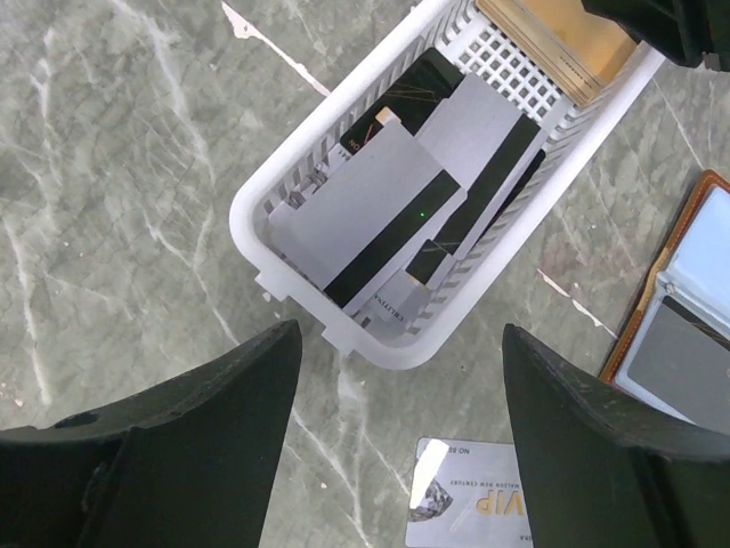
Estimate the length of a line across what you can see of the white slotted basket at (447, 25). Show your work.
Actual span ~ 10.9 cm
Opposite edges: (345, 79), (533, 229)
Span in the image = sqrt((533 - 345)**2 + (229 - 79)**2) = 241 px
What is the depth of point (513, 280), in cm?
27.1
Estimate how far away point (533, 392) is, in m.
0.110
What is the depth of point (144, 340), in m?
0.224
